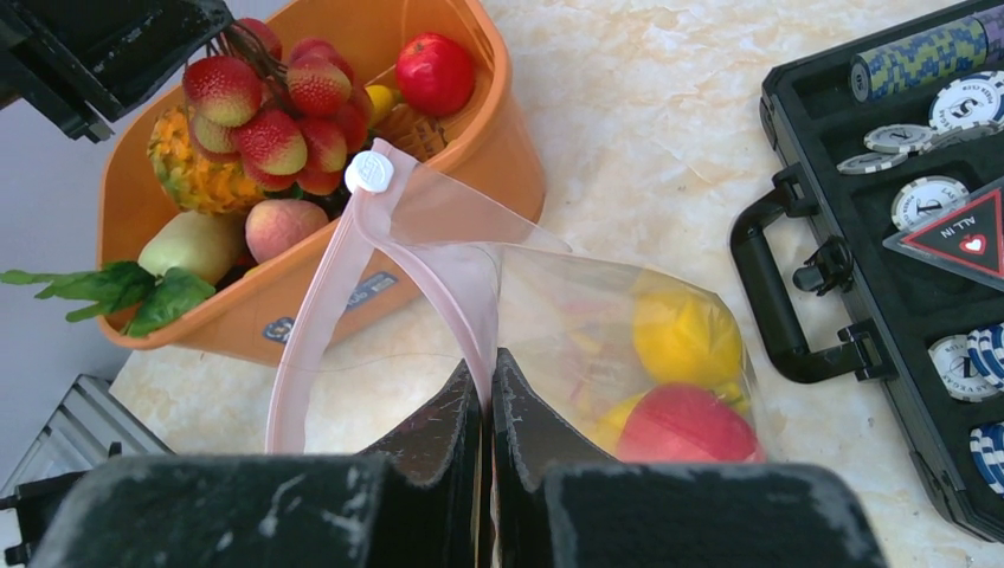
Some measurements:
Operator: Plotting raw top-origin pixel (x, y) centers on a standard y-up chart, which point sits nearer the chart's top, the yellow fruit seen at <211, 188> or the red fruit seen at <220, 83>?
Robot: The yellow fruit.
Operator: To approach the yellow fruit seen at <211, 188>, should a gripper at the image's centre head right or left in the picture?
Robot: Left.
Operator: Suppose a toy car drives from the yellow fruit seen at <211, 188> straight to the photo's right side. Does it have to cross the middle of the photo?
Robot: Yes.
